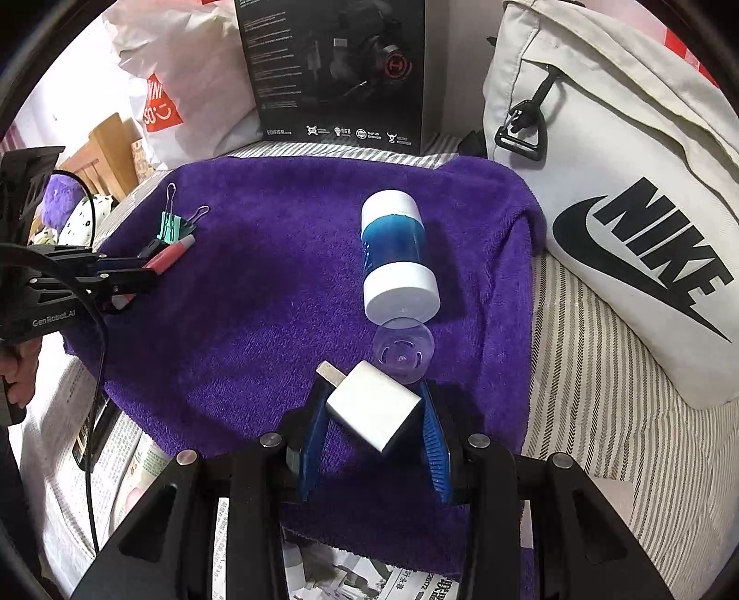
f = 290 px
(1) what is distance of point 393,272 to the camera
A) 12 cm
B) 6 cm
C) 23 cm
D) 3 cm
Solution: A
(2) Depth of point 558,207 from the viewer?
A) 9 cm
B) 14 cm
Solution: B
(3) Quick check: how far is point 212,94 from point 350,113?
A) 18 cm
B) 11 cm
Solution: A
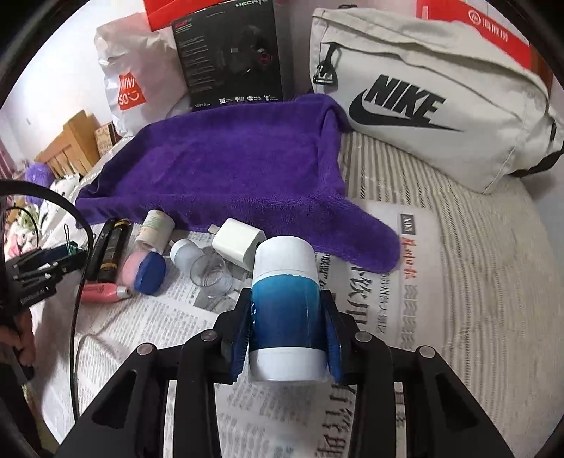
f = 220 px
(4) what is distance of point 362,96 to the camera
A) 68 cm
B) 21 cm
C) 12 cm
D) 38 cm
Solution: B
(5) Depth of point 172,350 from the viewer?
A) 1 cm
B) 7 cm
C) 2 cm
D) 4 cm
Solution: B
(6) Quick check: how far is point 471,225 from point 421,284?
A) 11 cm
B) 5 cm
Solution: A
